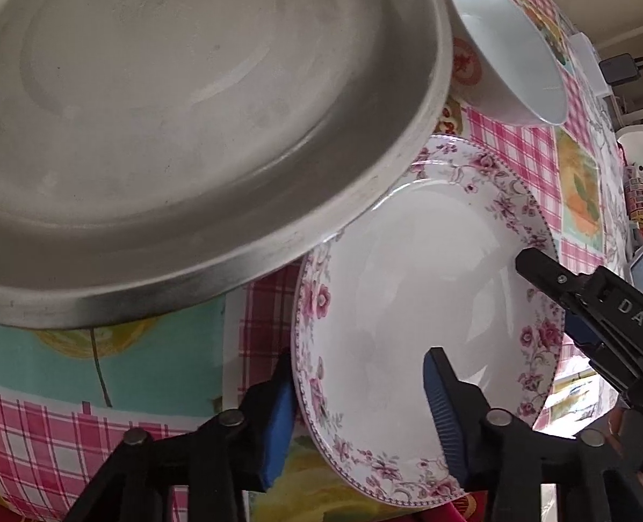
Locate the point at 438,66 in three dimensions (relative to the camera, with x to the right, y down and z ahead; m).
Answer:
(0.039, -0.070, 0.097)

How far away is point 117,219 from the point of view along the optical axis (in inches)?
3.31

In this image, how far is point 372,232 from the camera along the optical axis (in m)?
0.140

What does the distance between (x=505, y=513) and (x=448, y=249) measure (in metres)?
0.135

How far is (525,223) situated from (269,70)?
0.163 m

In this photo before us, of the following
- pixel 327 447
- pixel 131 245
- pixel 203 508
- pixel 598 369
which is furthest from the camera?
pixel 598 369

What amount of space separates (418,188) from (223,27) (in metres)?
0.114

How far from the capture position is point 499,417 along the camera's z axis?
6.7 centimetres

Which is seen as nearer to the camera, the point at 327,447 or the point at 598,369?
the point at 327,447

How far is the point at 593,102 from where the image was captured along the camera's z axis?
0.328 meters

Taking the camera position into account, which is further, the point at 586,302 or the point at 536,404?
the point at 536,404

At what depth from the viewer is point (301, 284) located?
99 millimetres

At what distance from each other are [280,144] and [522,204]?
143mm

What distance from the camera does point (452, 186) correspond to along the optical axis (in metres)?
0.158

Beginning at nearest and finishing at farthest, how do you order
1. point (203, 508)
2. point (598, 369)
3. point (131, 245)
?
1. point (203, 508)
2. point (131, 245)
3. point (598, 369)

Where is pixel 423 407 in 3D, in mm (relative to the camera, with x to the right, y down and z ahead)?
(50, 74, 148)

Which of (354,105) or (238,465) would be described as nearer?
(238,465)

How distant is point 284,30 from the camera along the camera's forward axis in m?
0.112

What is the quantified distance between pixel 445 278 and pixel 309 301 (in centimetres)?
8.3

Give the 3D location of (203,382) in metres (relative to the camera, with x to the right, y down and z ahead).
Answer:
(-0.045, 0.045, 0.113)

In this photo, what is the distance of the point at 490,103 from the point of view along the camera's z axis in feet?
0.472

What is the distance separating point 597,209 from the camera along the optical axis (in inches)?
10.61

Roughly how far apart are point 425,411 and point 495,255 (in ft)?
0.322
